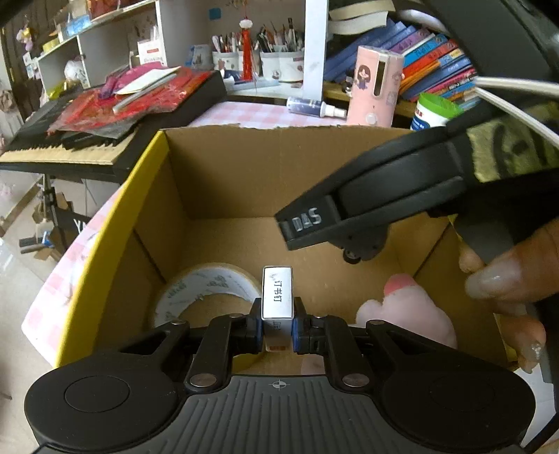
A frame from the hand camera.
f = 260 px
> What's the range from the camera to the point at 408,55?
40.2 centimeters.
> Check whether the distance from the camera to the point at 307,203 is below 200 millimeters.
Yes.
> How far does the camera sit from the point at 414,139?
5.7 centimeters.
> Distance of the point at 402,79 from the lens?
44.7 centimeters.
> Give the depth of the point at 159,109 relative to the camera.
39.6 centimeters.
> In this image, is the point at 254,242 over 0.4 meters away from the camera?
No.
